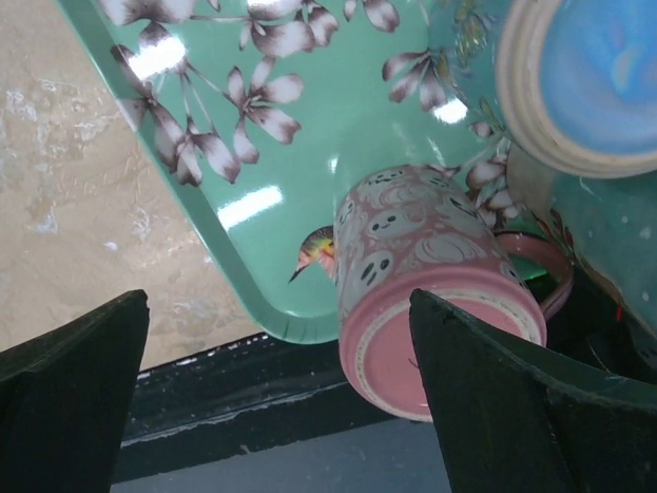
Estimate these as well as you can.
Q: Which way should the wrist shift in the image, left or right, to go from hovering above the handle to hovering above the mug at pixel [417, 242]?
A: left
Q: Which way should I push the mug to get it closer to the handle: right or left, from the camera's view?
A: right
